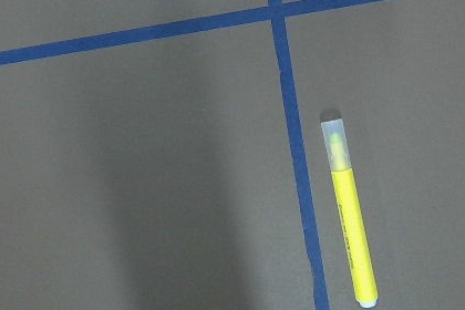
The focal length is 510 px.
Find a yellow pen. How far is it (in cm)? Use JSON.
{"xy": [333, 130], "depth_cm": 36.4}
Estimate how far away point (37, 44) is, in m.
0.382
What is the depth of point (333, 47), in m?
0.370
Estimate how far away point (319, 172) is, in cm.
37.1
